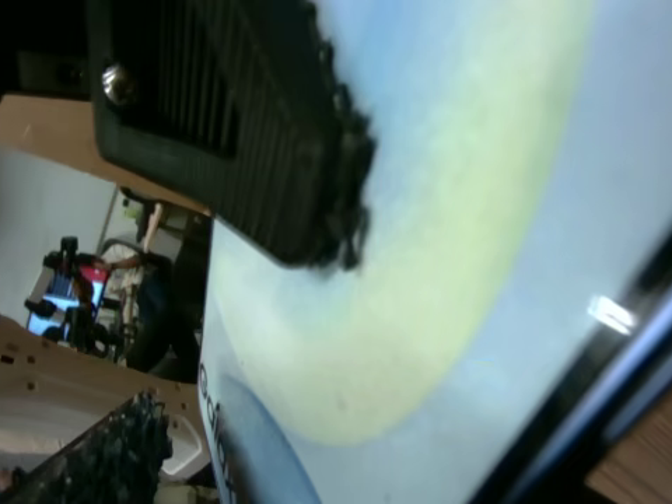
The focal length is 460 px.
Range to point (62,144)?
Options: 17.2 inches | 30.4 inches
30.4 inches
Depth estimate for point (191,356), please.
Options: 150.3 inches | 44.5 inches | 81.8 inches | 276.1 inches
81.8 inches
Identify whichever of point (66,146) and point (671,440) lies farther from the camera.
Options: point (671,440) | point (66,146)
point (66,146)
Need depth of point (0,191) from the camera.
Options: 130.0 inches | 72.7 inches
130.0 inches
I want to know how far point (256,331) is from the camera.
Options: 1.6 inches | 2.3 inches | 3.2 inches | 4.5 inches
3.2 inches
